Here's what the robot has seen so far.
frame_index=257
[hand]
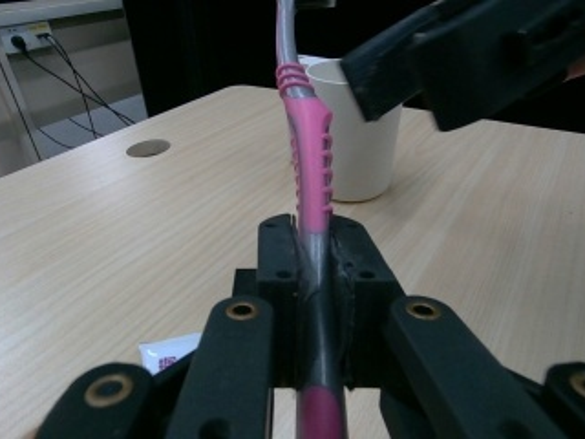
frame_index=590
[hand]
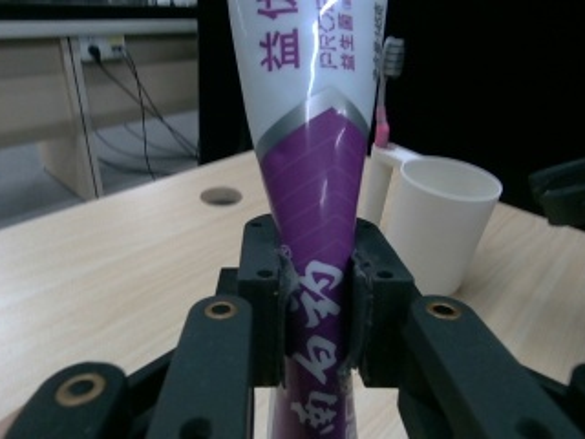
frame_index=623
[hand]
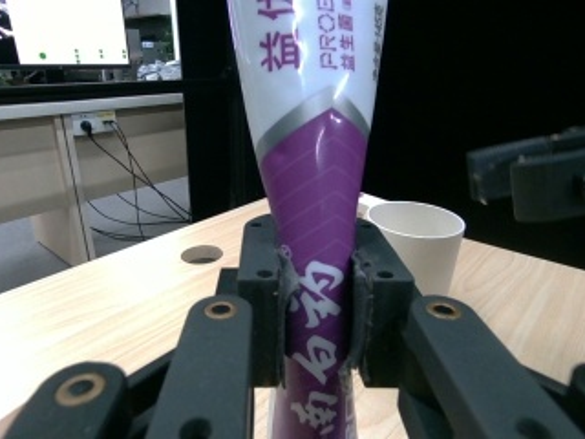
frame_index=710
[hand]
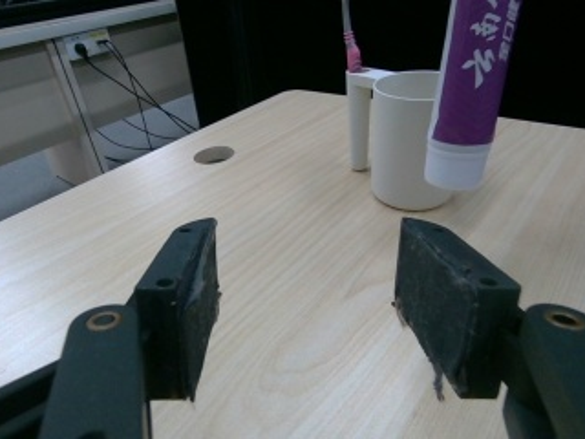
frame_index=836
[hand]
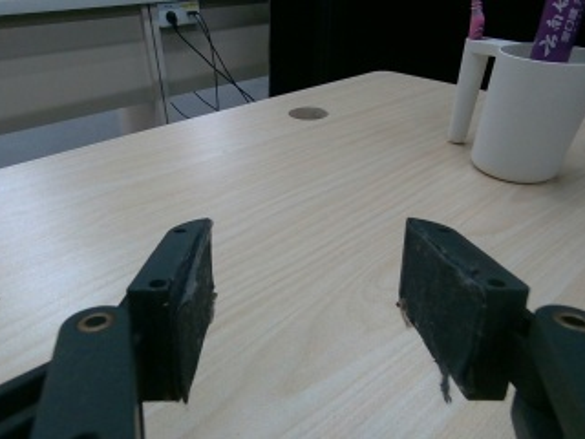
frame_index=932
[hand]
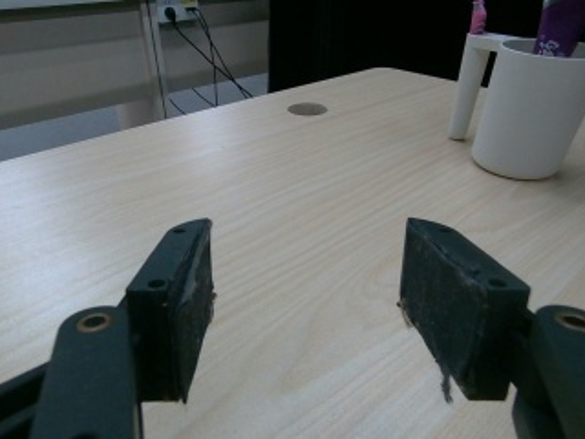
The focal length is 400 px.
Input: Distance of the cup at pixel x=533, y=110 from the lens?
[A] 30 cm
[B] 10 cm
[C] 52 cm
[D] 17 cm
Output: [A] 30 cm
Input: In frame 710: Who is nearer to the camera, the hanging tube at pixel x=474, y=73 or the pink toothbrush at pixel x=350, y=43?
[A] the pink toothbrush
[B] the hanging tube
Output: [B] the hanging tube
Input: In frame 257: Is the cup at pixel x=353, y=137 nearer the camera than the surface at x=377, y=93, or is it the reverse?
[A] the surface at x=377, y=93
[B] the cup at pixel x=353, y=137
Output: [A] the surface at x=377, y=93
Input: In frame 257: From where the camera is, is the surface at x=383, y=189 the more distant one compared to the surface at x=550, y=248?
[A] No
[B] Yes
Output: [B] Yes
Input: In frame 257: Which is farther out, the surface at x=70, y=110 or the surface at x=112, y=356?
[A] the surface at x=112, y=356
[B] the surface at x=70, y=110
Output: [B] the surface at x=70, y=110
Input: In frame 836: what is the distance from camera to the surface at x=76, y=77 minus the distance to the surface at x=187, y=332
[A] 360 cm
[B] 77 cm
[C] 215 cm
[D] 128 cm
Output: [D] 128 cm
